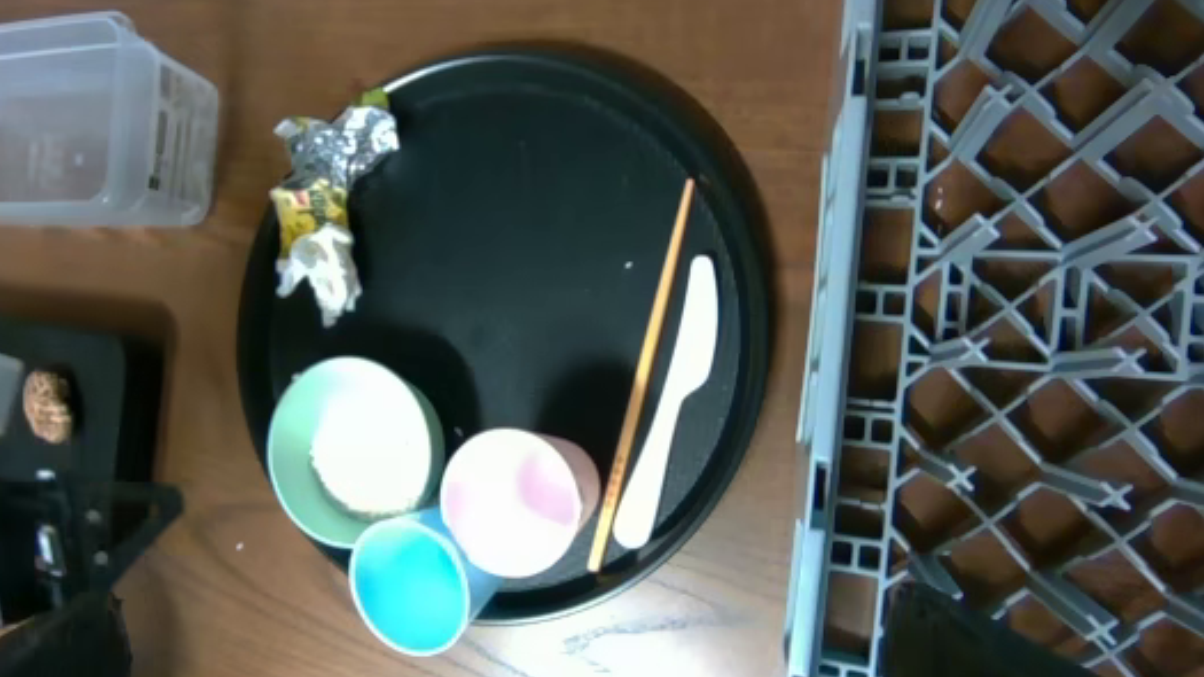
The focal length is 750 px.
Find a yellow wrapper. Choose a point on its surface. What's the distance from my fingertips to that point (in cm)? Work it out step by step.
Where the fingertips would meet: pixel (502, 651), depth ≈ 9.5 cm
Yellow wrapper: pixel (310, 207), depth ≈ 51.1 cm
Forward = object depth - fingertip depth = 51.1 - 9.5 = 41.6 cm
Right of the fingertips ≈ -13.3 cm
Down from the fingertips ≈ -15.1 cm
Distance = √(forward² + right² + down²) = √(41.6² + (-13.3)² + (-15.1)²) = 46.2 cm
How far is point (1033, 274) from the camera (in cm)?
36.9
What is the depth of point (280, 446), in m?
0.50
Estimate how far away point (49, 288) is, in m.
0.64
